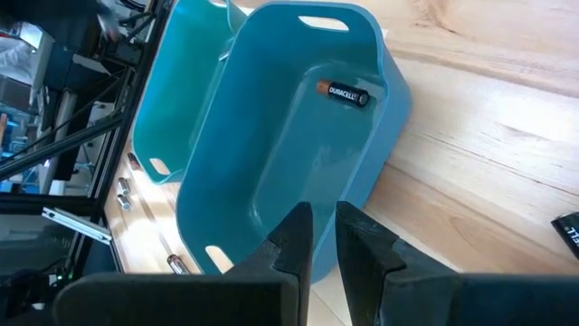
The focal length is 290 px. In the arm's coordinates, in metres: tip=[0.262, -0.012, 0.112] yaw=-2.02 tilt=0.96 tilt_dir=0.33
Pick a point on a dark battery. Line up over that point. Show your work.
Dark battery: at (344, 93)
Going straight down, the gripper lands at: (438, 228)
Gap right in the image ≈ -0.055 m
Gap up in the image ≈ 0.109 m
Image right, in the arm's axes = (cos(yaw), sin(yaw)) = (cos(-2.02), sin(-2.02)) = (-0.434, -0.901)
Image up, in the arm's axes = (-sin(yaw), cos(yaw)) = (0.901, -0.434)
Move = gap right · image right + gap up · image up = -0.055 · (-0.434, -0.901) + 0.109 · (0.901, -0.434) = (0.122, 0.002) m
Goal = tip + move = (0.262, -0.012) + (0.122, 0.002) = (0.384, -0.010) m
Length of the move = √(0.122² + 0.002²) = 0.122 m
Lined up before moving (within 0.02 m)? 0.122 ≥ 0.02, so no
